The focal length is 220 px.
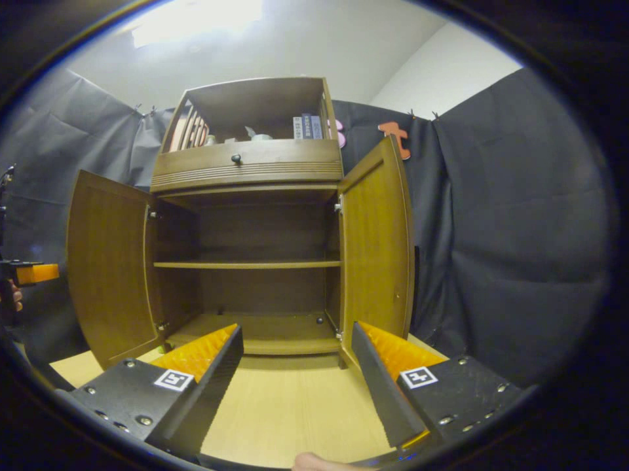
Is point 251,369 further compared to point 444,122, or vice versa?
point 444,122

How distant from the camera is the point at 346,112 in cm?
102.0

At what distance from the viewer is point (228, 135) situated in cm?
87.2

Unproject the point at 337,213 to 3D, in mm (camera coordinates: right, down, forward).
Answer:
(65, -71, 592)

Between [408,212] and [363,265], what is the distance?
0.193 meters

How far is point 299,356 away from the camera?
601 millimetres

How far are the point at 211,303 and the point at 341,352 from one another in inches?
23.82

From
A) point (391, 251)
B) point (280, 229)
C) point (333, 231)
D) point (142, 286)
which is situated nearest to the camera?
point (391, 251)

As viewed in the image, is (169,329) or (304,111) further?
(304,111)

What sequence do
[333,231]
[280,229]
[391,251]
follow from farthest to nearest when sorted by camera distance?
[280,229]
[333,231]
[391,251]

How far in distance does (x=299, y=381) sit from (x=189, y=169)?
0.736 meters

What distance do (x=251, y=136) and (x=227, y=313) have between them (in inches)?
33.91

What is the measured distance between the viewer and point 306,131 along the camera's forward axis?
29.97 inches

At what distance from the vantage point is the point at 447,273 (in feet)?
3.325

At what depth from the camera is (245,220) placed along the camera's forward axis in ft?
2.747

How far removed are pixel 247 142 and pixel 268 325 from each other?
0.732 m

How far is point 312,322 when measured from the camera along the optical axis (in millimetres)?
801

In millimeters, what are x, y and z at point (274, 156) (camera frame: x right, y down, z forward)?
(-101, -239, 515)

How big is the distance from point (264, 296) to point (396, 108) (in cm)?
211.8

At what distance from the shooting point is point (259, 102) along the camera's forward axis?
73.6 cm

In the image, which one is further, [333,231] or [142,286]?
[333,231]

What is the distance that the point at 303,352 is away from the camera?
561 millimetres

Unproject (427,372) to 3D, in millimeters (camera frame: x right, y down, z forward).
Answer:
(53, 69, 66)
